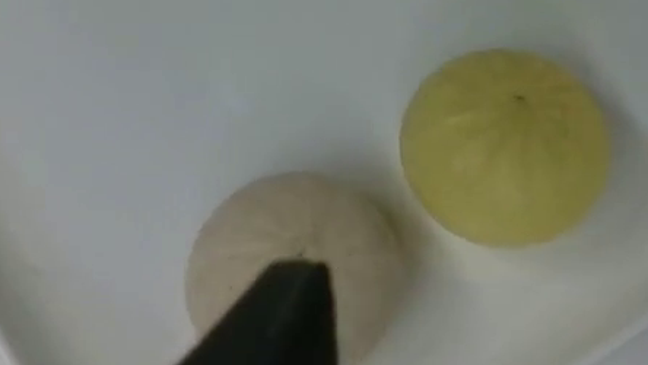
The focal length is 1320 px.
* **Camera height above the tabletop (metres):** 0.352
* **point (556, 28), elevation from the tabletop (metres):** 0.000
